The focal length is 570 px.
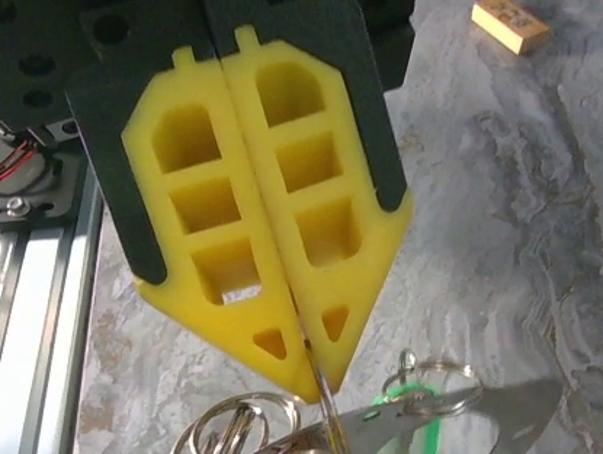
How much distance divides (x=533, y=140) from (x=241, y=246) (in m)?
0.354

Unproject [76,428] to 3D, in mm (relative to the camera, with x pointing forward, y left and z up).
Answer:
(291, 118, -105)

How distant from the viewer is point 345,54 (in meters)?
0.100

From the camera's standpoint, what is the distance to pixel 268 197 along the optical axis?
98 mm

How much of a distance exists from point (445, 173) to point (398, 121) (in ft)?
0.194

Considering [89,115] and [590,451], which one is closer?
[89,115]

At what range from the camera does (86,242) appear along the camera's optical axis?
367 mm

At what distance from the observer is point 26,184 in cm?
38.9

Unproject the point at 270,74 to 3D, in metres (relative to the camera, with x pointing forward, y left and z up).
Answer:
(0.100, 0.005, 0.026)

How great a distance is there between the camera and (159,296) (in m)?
0.097

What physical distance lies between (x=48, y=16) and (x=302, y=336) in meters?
0.073

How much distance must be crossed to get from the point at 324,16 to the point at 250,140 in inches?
0.97

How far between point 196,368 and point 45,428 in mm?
83

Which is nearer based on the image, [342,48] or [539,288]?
[342,48]

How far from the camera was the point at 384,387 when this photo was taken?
288mm

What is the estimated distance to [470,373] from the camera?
0.290m

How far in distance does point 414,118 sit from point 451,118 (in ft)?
0.086

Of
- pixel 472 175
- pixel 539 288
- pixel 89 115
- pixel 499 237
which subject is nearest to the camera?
pixel 89 115

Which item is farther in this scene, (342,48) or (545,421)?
(545,421)

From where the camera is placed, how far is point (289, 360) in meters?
0.099

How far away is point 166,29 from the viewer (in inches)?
4.01

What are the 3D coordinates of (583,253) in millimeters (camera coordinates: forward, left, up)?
(340, -171, -16)

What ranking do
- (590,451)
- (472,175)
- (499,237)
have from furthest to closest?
1. (472,175)
2. (499,237)
3. (590,451)
